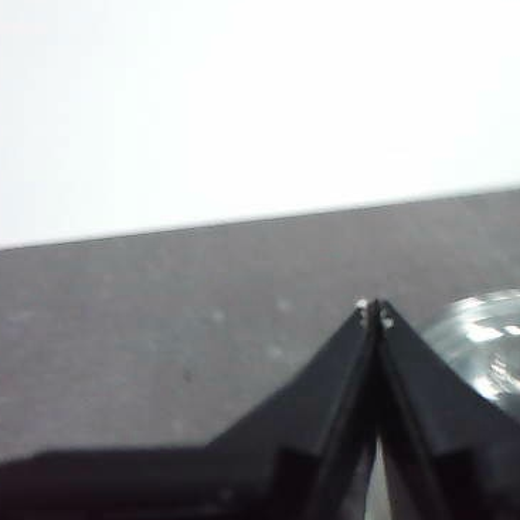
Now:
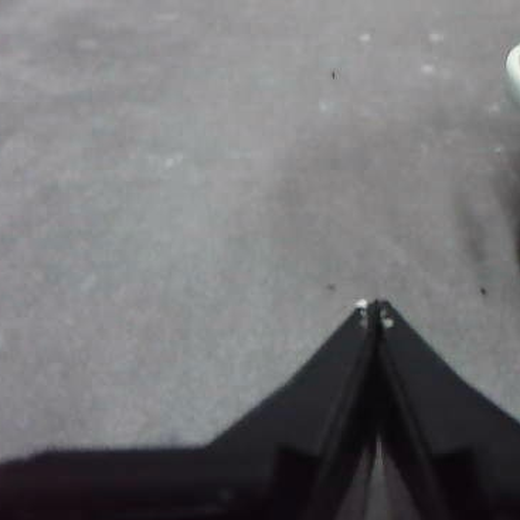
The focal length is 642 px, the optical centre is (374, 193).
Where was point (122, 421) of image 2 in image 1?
out of view
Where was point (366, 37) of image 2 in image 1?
[214, 312]
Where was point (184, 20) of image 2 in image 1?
[35, 315]
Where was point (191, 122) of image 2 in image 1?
hidden
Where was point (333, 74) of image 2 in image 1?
[182, 370]
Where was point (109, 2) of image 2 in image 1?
out of view
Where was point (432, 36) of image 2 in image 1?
[276, 300]
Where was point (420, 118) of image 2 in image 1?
hidden
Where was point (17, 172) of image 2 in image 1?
out of view
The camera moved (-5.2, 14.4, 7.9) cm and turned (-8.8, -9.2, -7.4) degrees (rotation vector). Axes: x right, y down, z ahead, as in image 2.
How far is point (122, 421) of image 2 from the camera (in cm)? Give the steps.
In image 1: out of view, so can't triangulate
Depth ≈ 24.7 cm
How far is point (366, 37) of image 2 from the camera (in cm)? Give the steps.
In image 1: (214, 312)
Lens distortion: small
Without the rotation = (214, 312) rotated by (8.8, 9.2, 7.4) degrees = (314, 196)
Parallax in y = 196 − 37 = 159 px
Pixels from centre = 196 − 193 = 3 px
Depth = (focal length × move down − pixels from centre × move ahead) ÷ parallax = (642 × 14.4 − 3 × 7.9) ÷ 159 = (9244.8 − 23.7) ÷ 159 = 9221.1 ÷ 159 = 58.0 cm
